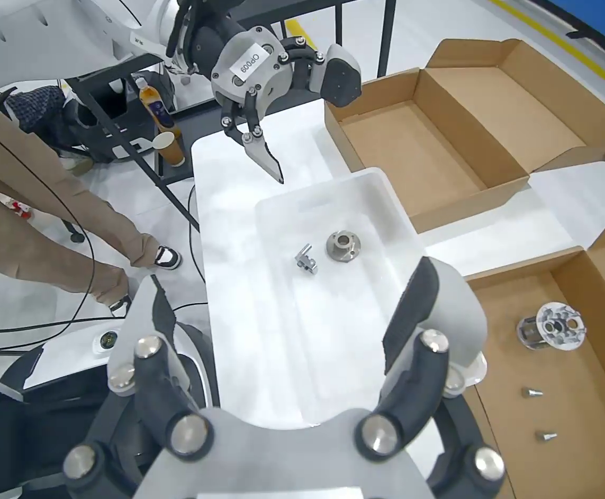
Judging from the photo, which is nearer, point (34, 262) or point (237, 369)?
point (237, 369)

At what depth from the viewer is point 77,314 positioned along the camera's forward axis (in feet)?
3.668

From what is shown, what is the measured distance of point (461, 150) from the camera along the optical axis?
1.548 feet

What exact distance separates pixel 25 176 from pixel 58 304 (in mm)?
760

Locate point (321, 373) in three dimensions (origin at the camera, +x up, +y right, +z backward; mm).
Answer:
(-173, 24, -352)

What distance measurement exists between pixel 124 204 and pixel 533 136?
5.649 feet

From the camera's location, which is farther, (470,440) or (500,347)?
(500,347)

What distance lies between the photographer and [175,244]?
1243 mm

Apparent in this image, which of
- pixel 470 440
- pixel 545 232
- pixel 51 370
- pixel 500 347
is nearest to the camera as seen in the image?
pixel 470 440

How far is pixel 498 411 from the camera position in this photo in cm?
30.4

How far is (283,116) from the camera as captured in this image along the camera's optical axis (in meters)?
0.589

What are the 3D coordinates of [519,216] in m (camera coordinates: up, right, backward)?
(0.054, 0.361, -0.412)

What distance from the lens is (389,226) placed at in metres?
0.380

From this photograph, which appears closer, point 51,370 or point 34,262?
point 51,370

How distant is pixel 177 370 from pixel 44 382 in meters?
0.887

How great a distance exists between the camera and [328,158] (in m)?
0.512

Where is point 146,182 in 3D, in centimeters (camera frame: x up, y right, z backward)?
(38.1, -91.8, -145.1)

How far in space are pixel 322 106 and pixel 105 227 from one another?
0.913 meters

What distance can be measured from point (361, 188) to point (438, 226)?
5.76 inches

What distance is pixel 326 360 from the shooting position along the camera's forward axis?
1.175 ft

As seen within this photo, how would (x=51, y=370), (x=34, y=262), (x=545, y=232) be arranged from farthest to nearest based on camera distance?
(x=34, y=262) > (x=51, y=370) > (x=545, y=232)

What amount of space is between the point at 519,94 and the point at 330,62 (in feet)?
1.625

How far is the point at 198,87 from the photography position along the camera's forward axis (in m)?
1.797
